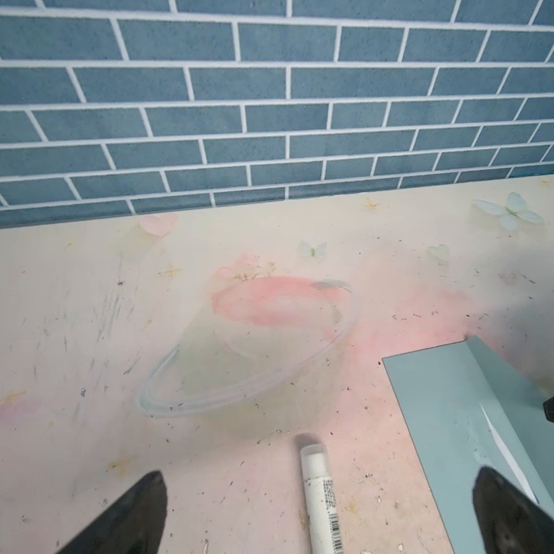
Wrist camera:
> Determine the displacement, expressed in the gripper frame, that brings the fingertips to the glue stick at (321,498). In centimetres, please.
Right: 0.6cm; down: 16.5cm; forward: 10.3cm
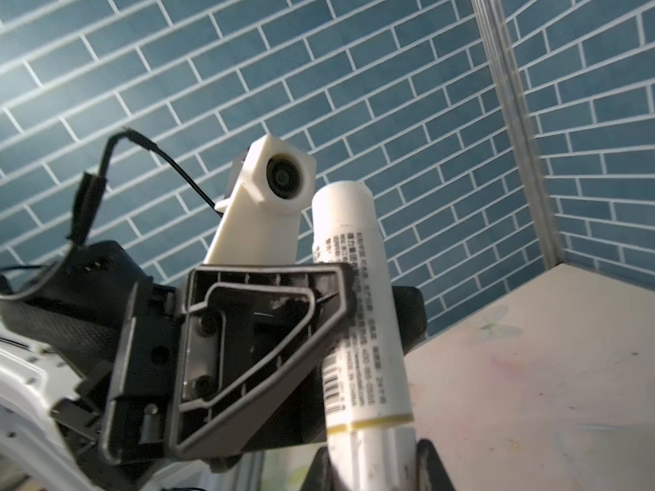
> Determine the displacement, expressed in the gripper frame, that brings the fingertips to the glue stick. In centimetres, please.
Left: 0.2cm; up: 3.2cm; forward: 1.8cm
